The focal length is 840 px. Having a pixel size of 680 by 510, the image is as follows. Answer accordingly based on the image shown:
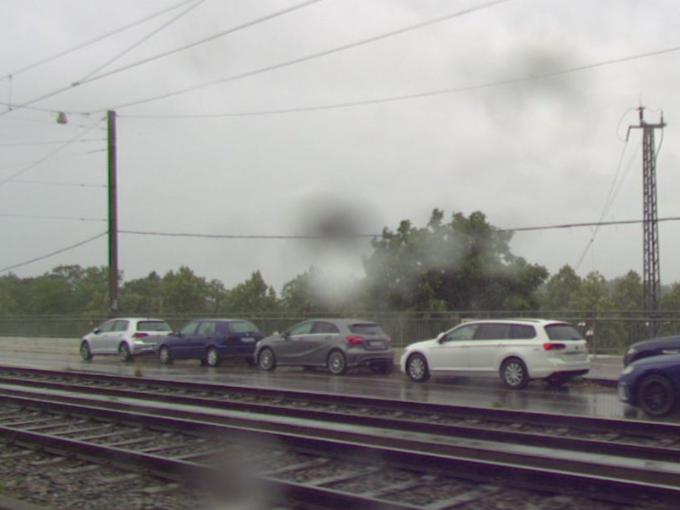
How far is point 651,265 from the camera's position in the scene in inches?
1569

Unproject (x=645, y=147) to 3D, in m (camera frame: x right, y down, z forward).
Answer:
(15.08, -5.23, 39.99)

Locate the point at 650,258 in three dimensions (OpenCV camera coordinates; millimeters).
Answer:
(15197, 113, 39446)

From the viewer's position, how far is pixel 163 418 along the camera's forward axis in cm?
1116

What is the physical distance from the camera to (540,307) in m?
33.8

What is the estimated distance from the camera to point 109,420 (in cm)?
1096

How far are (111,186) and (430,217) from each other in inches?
690

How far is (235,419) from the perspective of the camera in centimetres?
1009

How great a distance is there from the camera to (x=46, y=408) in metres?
12.4

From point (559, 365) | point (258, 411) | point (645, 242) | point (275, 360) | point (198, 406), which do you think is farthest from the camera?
point (645, 242)

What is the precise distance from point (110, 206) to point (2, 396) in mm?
31229

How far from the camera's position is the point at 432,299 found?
1331 inches

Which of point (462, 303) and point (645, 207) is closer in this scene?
point (462, 303)

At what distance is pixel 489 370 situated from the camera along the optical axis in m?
17.8

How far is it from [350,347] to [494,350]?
15.8 ft

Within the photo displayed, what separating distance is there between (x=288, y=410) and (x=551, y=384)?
318 inches

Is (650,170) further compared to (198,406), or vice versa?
(650,170)

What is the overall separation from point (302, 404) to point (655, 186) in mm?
31607

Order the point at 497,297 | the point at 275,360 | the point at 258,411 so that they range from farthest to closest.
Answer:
the point at 497,297 → the point at 275,360 → the point at 258,411

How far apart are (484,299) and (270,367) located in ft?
46.7

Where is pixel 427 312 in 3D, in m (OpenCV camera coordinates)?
(3.55, 2.21, 33.42)

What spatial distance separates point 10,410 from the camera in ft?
43.4

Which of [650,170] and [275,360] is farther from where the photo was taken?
[650,170]
